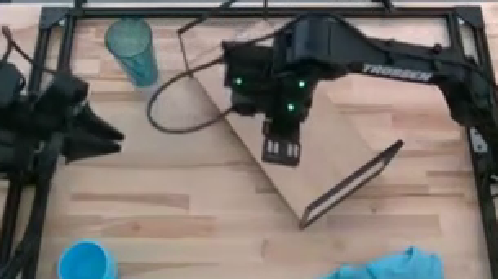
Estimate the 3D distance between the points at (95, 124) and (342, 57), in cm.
38.3
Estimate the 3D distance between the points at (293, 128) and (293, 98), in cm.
6.8
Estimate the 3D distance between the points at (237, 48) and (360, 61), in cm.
15.6
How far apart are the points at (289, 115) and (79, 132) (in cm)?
30.0
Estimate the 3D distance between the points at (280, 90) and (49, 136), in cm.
32.8
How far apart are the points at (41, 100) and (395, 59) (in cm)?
48.7
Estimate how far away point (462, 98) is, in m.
0.688
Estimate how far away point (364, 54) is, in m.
0.645
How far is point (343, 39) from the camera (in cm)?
64.2
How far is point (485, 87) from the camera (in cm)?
71.7
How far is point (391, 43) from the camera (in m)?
0.659
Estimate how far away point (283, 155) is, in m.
0.738
